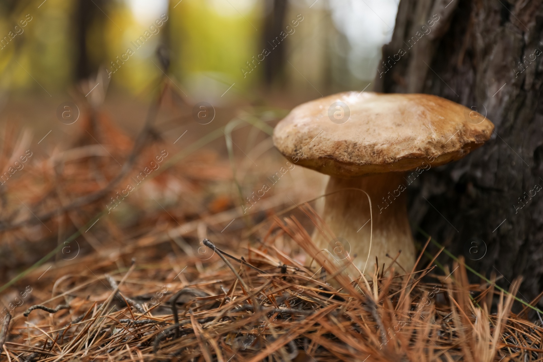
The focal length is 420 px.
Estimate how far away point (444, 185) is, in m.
0.312
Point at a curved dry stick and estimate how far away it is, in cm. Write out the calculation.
Location: (175, 303)
Edge pixels: (175, 337), (192, 288)
Size in the image = √((192 - 175)² + (337 - 288)²) = 52 px
Physical size ≈ 2.4 cm
Depth = focal length × physical size / size in the image = 420 × 2.4 / 52 = 19.4 cm
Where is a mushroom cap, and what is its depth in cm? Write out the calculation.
Location: (379, 132)
Edge pixels: (273, 137), (493, 129)
Size in the image = √((493 - 273)² + (137 - 129)²) = 220 px
Physical size ≈ 11.8 cm
Depth = focal length × physical size / size in the image = 420 × 11.8 / 220 = 22.5 cm
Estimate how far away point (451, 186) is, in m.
0.310
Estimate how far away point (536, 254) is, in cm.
27.6
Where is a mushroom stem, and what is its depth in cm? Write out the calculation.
Location: (360, 224)
Edge pixels: (333, 176), (407, 271)
Size in the image = √((407 - 333)² + (271 - 176)²) = 120 px
Physical size ≈ 7.7 cm
Depth = focal length × physical size / size in the image = 420 × 7.7 / 120 = 26.9 cm
